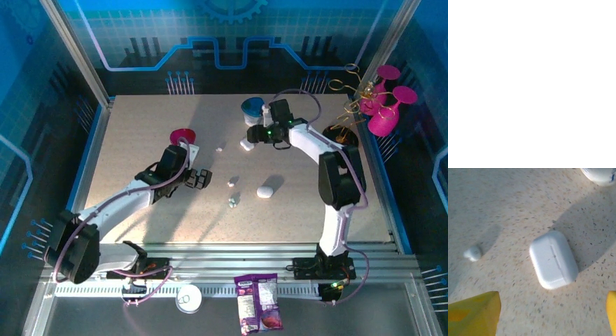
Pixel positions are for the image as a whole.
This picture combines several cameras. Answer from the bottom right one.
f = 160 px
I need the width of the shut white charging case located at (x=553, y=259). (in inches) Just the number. 1.7
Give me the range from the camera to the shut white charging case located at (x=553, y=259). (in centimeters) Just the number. 16.3
